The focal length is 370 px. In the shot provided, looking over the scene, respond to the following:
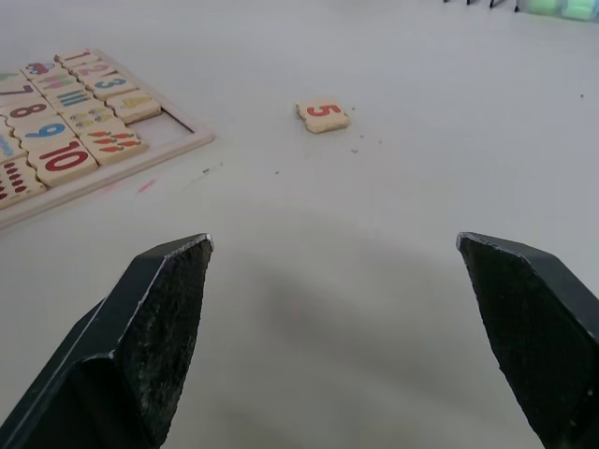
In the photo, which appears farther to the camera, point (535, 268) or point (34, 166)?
point (34, 166)

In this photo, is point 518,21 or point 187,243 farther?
point 518,21

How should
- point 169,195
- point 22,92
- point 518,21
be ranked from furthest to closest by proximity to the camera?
point 518,21
point 22,92
point 169,195

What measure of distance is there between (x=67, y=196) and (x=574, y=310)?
0.20 metres

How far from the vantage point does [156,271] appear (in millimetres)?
70

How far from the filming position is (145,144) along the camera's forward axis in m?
0.21

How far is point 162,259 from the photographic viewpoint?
0.07 m

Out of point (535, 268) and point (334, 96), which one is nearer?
point (535, 268)

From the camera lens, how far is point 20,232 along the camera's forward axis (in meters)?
0.16

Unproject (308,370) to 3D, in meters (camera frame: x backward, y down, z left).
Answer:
(-0.116, 0.047, -0.002)

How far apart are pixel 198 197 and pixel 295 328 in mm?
88

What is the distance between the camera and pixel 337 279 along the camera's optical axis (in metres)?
0.14

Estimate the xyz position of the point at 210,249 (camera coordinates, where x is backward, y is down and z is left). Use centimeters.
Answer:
(-10.4, 0.8, 2.6)

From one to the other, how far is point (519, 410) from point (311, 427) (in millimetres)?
53

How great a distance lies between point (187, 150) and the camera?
0.21 m

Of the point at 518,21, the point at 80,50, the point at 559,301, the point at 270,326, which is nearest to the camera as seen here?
the point at 559,301

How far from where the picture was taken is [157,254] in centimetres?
7.7

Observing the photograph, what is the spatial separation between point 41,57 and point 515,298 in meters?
0.40

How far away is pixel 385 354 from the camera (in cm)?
11.8

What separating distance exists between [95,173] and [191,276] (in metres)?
0.14

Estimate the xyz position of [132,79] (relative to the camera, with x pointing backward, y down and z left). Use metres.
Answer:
(-0.283, -0.112, 0.131)

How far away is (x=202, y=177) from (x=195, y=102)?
0.292ft

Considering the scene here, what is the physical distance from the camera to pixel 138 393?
2.38 inches
